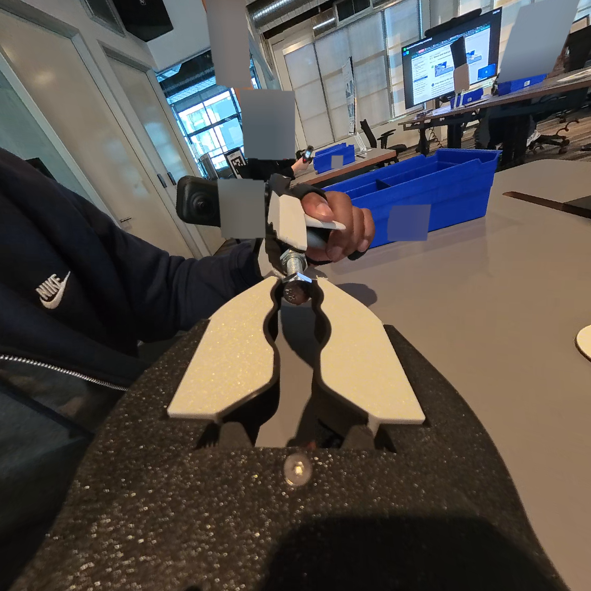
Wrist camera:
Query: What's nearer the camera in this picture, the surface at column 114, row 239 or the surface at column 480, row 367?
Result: The surface at column 480, row 367
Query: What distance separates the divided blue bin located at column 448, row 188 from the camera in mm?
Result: Approx. 409 mm
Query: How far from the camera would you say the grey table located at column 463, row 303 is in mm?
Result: Approx. 282 mm
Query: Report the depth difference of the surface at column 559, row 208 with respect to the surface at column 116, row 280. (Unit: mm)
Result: Approx. 62 mm
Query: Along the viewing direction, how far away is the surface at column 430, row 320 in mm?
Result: Approx. 278 mm
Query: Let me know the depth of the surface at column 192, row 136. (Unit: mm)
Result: Approx. 4653 mm
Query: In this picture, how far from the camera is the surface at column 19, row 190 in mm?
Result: Approx. 264 mm
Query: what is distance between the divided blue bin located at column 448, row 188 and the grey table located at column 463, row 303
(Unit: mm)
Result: Approx. 232 mm
